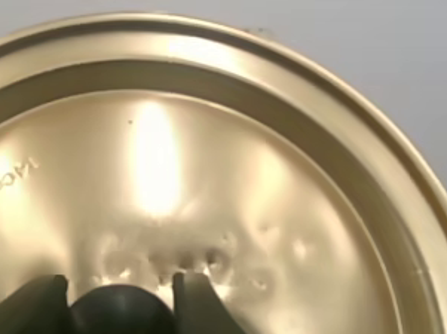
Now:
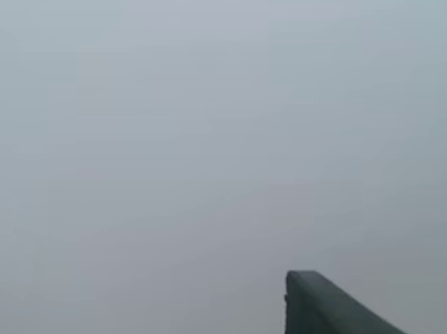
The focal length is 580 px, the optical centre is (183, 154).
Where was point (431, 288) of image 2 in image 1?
out of view
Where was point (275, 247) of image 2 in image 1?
hidden
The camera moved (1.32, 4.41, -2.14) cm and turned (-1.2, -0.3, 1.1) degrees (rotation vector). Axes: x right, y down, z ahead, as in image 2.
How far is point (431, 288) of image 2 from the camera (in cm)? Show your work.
Same point in image 1: out of view, so can't triangulate
Depth by eye: about 43.6 cm
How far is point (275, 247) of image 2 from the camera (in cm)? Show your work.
Same point in image 1: hidden, so can't triangulate
Depth by eye: about 42.0 cm
